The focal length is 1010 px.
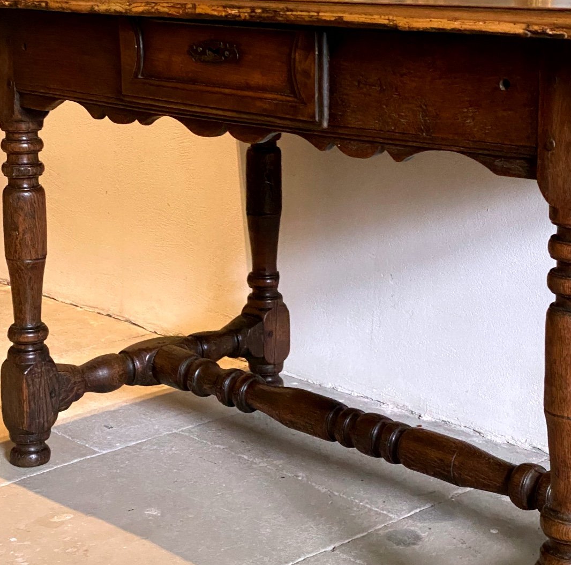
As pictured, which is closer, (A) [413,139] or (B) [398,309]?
(A) [413,139]

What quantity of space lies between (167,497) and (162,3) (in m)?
1.06

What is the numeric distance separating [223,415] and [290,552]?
76 cm

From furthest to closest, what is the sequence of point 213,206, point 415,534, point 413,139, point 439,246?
point 213,206
point 439,246
point 415,534
point 413,139

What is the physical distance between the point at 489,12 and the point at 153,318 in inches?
89.8

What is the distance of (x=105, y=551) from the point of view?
195cm

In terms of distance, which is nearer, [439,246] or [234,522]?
[234,522]

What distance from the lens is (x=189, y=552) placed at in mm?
1939

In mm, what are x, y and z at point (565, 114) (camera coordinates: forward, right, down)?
(1285, 357, -213)

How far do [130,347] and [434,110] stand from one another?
1.28 metres

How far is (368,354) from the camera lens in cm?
272

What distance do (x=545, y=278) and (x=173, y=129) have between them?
138 cm

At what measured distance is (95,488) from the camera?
2.23 m

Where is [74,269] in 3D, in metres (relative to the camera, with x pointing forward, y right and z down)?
(3.70, -0.77, -0.05)

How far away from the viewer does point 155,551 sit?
1.95 m

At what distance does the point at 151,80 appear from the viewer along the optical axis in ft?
5.95

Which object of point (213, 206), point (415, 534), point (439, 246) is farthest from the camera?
point (213, 206)

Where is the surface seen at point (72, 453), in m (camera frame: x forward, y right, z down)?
(2.43, -0.51, 0.41)

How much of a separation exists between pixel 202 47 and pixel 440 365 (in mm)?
1181

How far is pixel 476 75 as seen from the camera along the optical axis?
1368mm

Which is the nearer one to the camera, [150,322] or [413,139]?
[413,139]

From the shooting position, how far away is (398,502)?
2.16 m

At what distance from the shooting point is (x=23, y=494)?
2.21 m
